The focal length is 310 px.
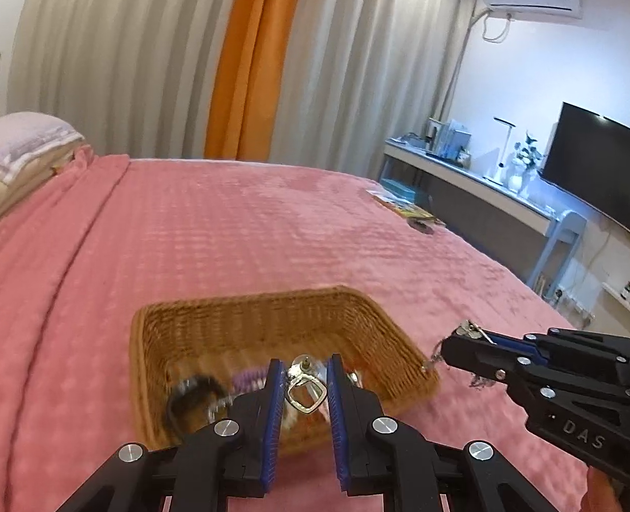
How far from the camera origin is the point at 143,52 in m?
1.31

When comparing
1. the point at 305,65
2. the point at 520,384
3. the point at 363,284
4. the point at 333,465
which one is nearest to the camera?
the point at 520,384

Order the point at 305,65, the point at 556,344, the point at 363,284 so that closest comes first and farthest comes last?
the point at 556,344
the point at 363,284
the point at 305,65

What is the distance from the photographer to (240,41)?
1505 mm

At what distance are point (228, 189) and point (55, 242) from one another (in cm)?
55.1

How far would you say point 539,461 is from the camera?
25.0cm

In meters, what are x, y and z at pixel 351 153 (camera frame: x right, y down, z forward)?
(0.265, -0.738, 2.170)

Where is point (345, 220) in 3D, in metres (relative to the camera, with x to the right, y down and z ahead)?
(0.084, -0.097, 0.852)

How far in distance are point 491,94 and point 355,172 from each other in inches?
48.88

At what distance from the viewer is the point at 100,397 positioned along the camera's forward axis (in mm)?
233

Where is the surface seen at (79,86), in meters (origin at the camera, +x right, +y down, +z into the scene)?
(-1.333, -1.036, 1.232)

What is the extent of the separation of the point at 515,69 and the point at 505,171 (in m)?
0.82

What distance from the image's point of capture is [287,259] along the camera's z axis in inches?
22.67

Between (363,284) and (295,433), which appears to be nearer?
(295,433)

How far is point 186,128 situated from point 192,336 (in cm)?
169.6

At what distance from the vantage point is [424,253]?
0.76 meters

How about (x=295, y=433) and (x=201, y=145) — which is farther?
(x=201, y=145)

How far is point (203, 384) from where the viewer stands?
23.8 centimetres

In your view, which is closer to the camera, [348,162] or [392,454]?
[392,454]

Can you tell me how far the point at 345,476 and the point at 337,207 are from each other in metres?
0.91

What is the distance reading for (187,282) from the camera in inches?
17.43

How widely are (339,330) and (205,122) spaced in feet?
5.54

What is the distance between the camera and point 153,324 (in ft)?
0.94
